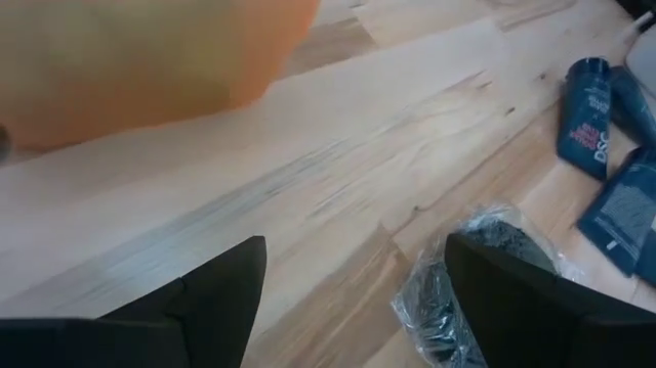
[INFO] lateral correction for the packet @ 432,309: right by 3.6 cm
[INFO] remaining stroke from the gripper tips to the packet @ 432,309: 2.6 cm
